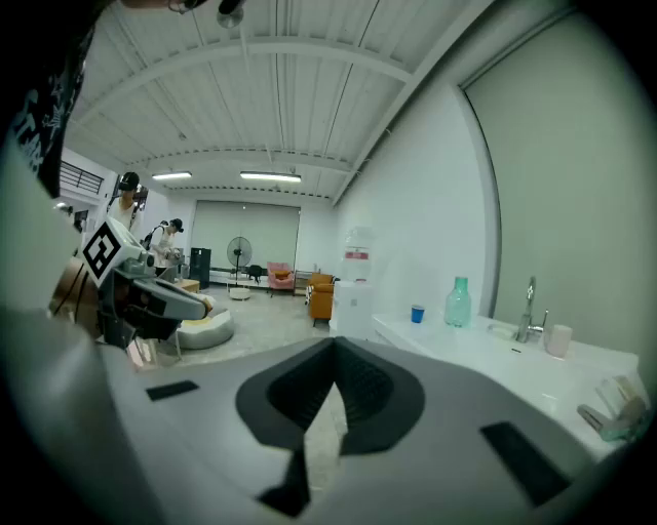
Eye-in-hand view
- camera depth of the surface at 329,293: 7.4 feet.
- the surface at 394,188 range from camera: 5.0 feet.
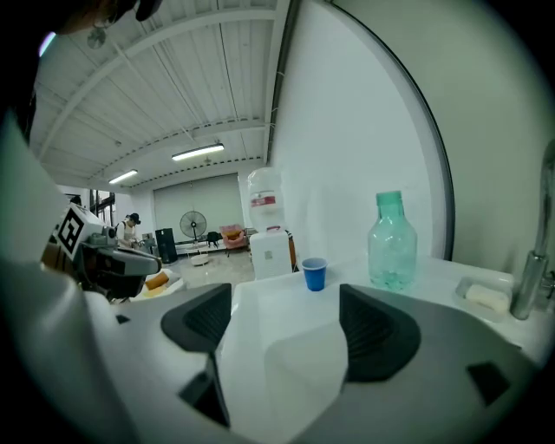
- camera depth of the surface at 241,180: 13.5 feet.
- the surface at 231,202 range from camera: 13.9 feet.
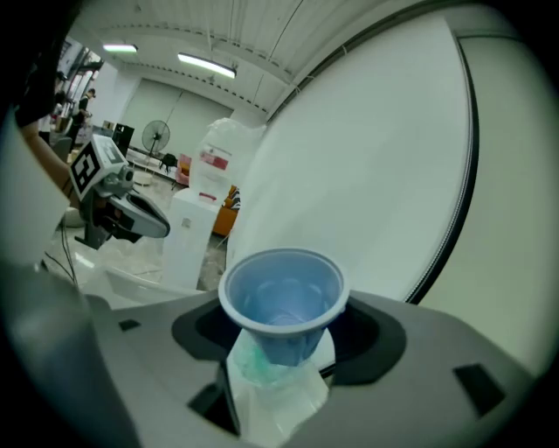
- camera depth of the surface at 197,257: 2.6 feet.
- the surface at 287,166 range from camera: 2.5 feet.
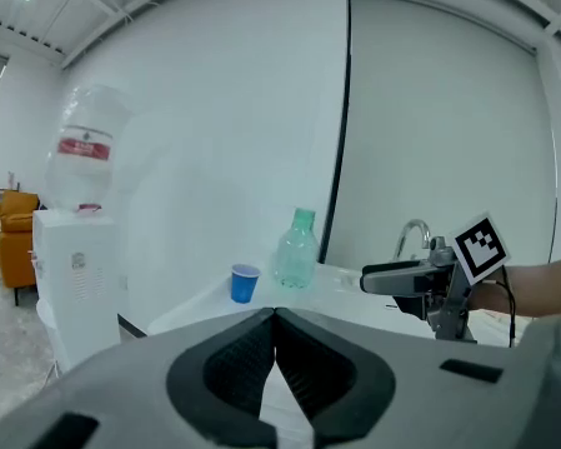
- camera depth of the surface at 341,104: 2.1 feet.
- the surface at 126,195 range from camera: 3.1 feet.
